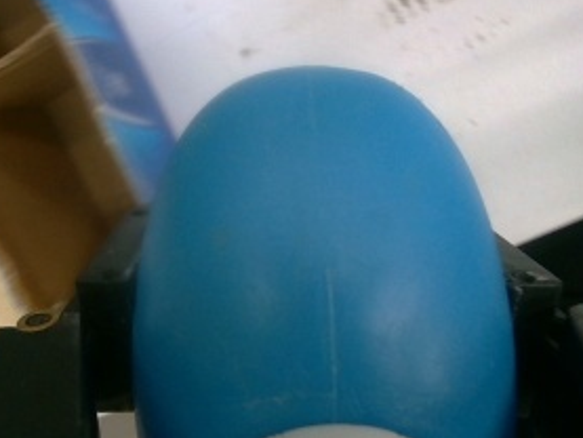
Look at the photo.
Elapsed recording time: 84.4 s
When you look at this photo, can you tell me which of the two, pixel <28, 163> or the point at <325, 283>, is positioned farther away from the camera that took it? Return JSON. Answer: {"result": "pixel <28, 163>"}
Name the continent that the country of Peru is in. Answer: Peru is in South America.
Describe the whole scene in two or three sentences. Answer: A smooth, rounded blue object fills the middle of the view, with black gripper parts on either side of it. Behind it is a white surface with some dark specks, and an open brown cardboard box with a blue and white outer side is at the left. The picture is slightly blurry.
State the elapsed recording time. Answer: 84.4 seconds
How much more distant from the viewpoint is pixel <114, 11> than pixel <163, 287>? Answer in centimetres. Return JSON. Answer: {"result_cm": 29.1}
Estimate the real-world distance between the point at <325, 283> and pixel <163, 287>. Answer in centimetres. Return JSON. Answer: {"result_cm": 2.6}
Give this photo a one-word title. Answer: Closeup
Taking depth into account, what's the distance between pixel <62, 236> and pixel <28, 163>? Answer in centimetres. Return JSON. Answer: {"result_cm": 6.0}
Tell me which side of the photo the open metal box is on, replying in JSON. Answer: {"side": "left", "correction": "The open box looks like cardboard, not metal."}
